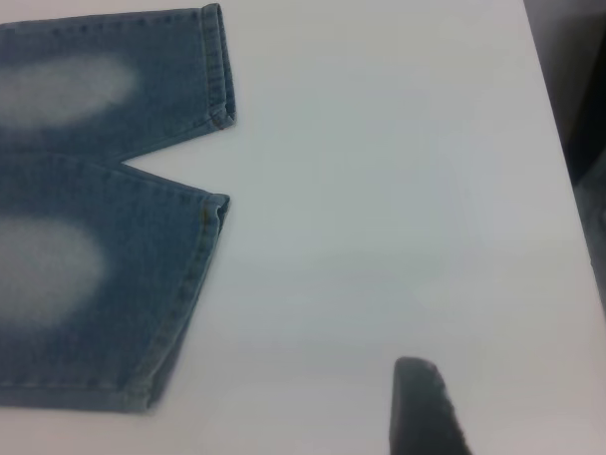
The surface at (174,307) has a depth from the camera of 45.9cm.
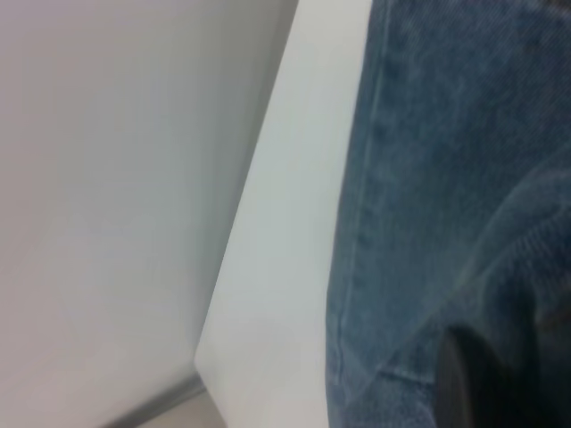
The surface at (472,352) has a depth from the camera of 10.8cm.
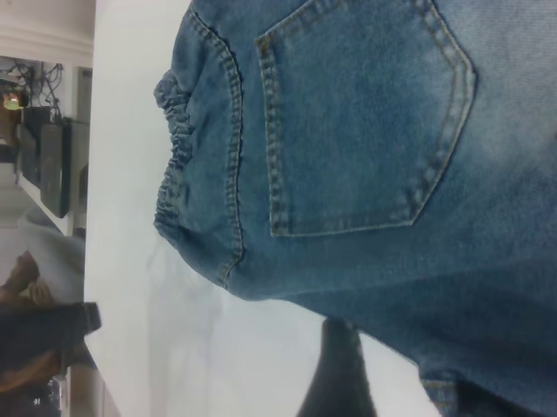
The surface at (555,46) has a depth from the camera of 16.7cm.
